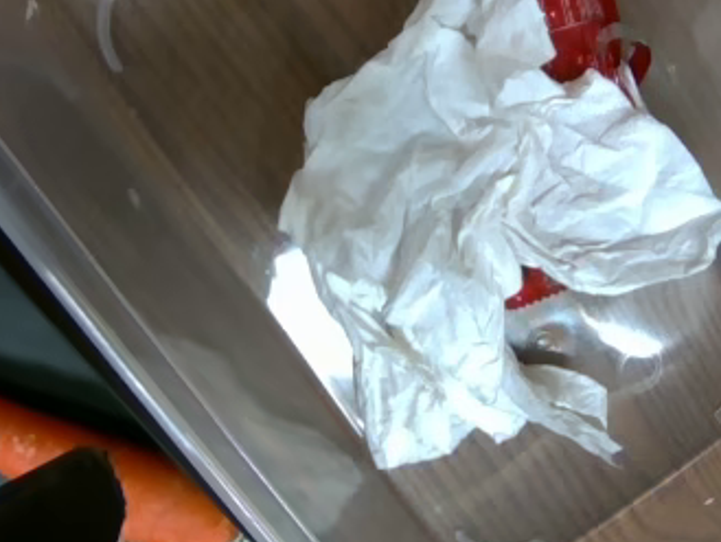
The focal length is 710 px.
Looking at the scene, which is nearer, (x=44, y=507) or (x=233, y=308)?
(x=44, y=507)

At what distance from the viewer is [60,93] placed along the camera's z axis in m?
0.249

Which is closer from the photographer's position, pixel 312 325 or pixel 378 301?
pixel 378 301

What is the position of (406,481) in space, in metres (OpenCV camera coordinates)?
(0.019, 0.083, 0.287)

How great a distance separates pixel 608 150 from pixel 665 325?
0.309 feet

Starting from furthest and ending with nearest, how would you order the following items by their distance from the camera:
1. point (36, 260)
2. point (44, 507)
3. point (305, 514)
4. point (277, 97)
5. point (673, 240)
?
1. point (305, 514)
2. point (277, 97)
3. point (673, 240)
4. point (36, 260)
5. point (44, 507)

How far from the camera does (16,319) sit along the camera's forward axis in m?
0.260

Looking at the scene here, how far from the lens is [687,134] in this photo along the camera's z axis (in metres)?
0.262

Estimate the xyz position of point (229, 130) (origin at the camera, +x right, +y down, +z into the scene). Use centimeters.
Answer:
(-4.5, -4.9, 25.4)

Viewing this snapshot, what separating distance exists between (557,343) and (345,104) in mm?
133

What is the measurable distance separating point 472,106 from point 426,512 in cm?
16.7

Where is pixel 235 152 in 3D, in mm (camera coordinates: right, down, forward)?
(-43, -42, 256)

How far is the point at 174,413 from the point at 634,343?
0.180 metres

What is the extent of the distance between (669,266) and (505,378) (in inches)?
2.61

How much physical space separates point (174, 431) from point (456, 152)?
0.112 m

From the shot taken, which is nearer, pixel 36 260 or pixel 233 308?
pixel 36 260

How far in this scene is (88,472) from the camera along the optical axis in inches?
3.72

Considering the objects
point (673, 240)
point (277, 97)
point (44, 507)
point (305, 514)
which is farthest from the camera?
point (305, 514)

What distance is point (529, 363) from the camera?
10.90 inches

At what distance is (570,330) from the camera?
0.906ft

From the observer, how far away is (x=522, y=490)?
0.291 m

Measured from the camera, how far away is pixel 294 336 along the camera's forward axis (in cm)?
27.1

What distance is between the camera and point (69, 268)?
0.851 ft
